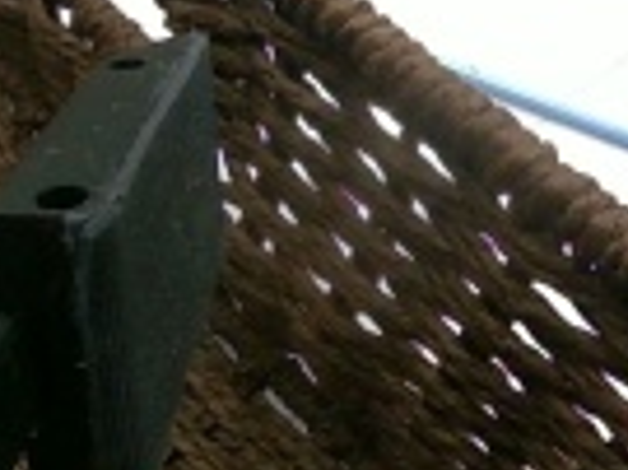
[request] what is distance between the spot at (95, 225) and the spot at (90, 155)
Answer in cm. Digits only.
[reply] 1.1
[request] Find the distance between the spot at (416, 137) and the spot at (481, 151). Answer in cm. Digits only.
[reply] 1.6
[request] Estimate the distance from the camera to the spot at (267, 286). Answer in cm. Digits only.
[reply] 21.5
[request] How much farther away does the spot at (262, 355) sit than the spot at (416, 137), in cm? Digits only.
[reply] 8.5
[request] For this photo, is the spot at (351, 430) or the spot at (95, 225) closer to the camera?
[reply] spot at (95, 225)
[request] Check which of the spot at (481, 151) and the spot at (90, 155) is farther from the camera.
[reply] spot at (481, 151)
[request] how far between the spot at (351, 430) and the spot at (267, 286)
Answer in cm. Digits only.
[reply] 3.9
